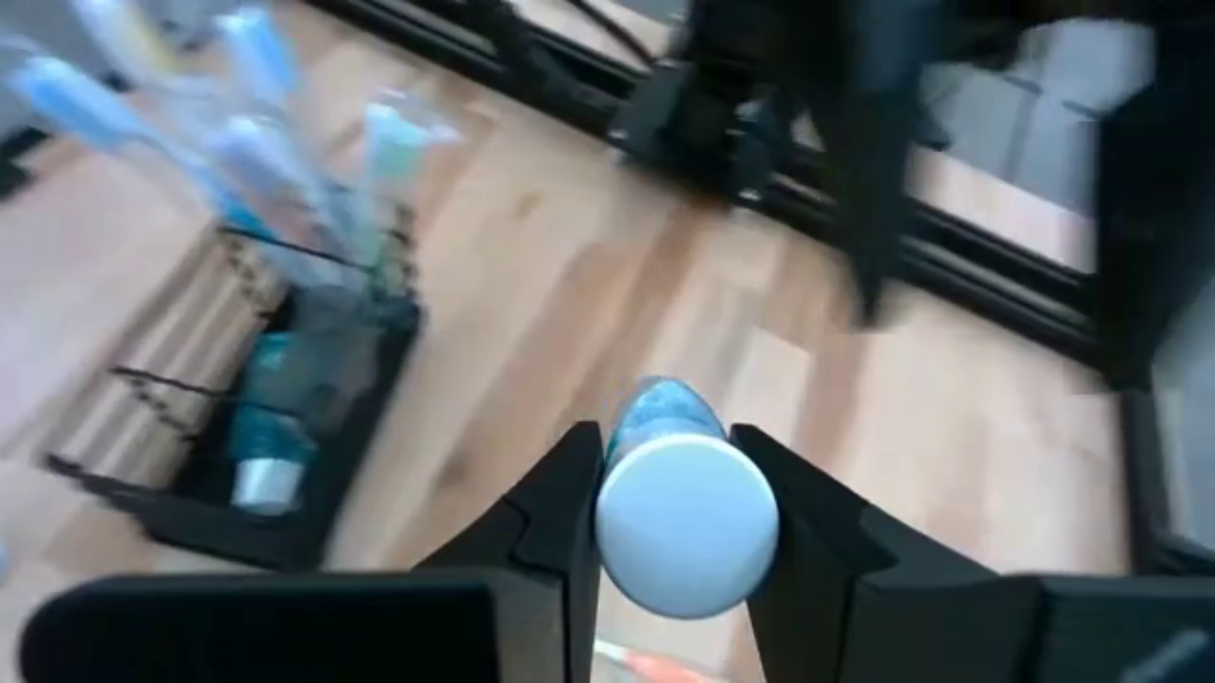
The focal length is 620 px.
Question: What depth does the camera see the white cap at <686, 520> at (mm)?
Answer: Looks like 76mm.

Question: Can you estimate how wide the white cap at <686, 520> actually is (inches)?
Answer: Something like 0.9in.

